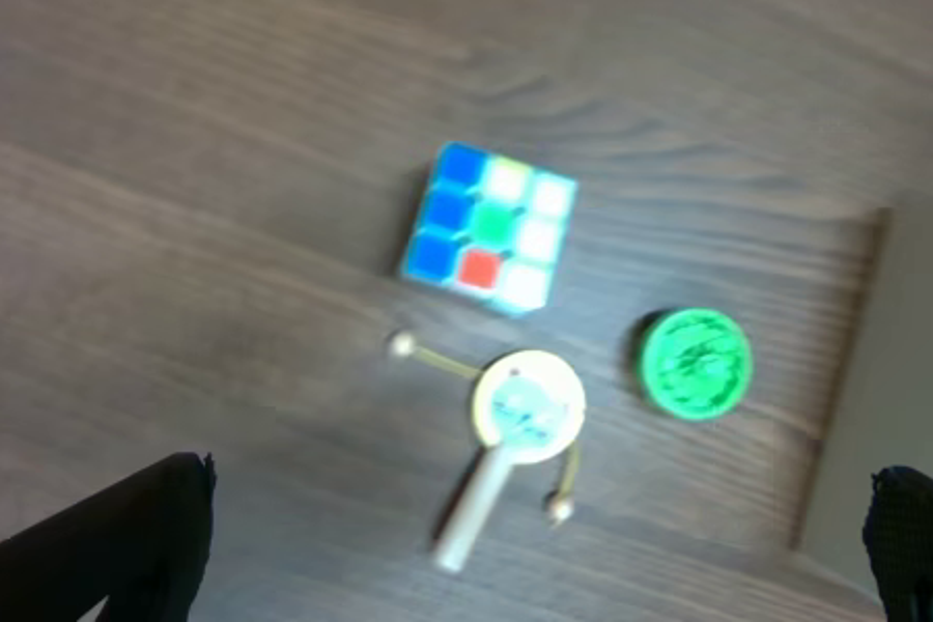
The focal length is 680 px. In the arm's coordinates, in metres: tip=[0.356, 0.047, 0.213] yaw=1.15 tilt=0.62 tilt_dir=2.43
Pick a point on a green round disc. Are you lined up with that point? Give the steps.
Green round disc: pixel (695, 365)
Going straight down, the gripper lands at: (442, 385)
Error right in the image ≈ 0.116 m
Error up in the image ≈ 0.010 m
Image right, in the arm's axes = (cos(yaw), sin(yaw)) = (cos(1.15), sin(1.15)) = (0.408, 0.913)
Image up, in the arm's axes = (-sin(yaw), cos(yaw)) = (-0.913, 0.408)
Move = error right × image right + error up × image up = 0.116 × (0.408, 0.913) + 0.010 × (-0.913, 0.408) = (0.038, 0.110) m
Target = tip + move = (0.356, 0.047) + (0.038, 0.110) = (0.394, 0.157) m
Length of the move = √(0.038² + 0.110²) = 0.116 m
Lined up (within 0.02 m)? 0.116 ≥ 0.02, so no
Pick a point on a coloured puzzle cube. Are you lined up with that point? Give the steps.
Coloured puzzle cube: pixel (496, 206)
Going straight down, the gripper lands at: (442, 385)
Error right in the image ≈ 0.016 m
Error up in the image ≈ 0.074 m
Image right, in the arm's axes = (cos(yaw), sin(yaw)) = (cos(1.15), sin(1.15)) = (0.408, 0.913)
Image up, in the arm's axes = (-sin(yaw), cos(yaw)) = (-0.913, 0.408)
Move = error right × image right + error up × image up = 0.016 × (0.408, 0.913) + 0.074 × (-0.913, 0.408) = (-0.061, 0.045) m
Target = tip + move = (0.356, 0.047) + (-0.061, 0.045) = (0.295, 0.092) m
Length of the move = √((-0.061)² + 0.045²) = 0.076 m
Lined up (within 0.02 m)? 0.076 ≥ 0.02, so no
